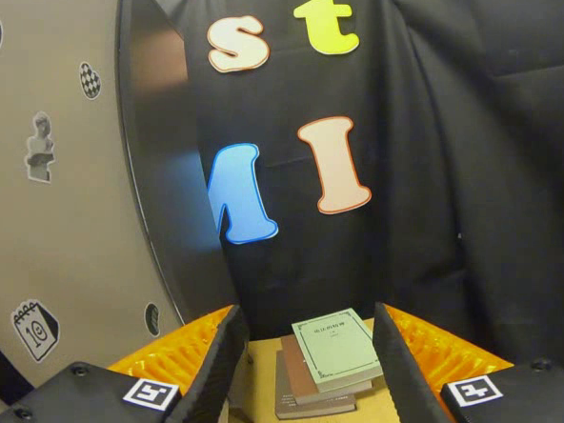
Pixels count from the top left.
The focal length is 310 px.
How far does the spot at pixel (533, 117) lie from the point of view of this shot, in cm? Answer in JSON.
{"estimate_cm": 41.4}
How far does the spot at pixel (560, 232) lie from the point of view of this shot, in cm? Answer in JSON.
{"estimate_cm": 39.8}
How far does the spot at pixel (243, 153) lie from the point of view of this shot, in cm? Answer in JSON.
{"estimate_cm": 64.1}
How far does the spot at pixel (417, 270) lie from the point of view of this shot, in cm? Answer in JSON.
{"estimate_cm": 68.9}
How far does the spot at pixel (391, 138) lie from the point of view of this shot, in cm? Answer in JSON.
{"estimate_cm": 71.4}
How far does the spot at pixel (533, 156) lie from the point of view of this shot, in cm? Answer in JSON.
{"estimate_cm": 43.3}
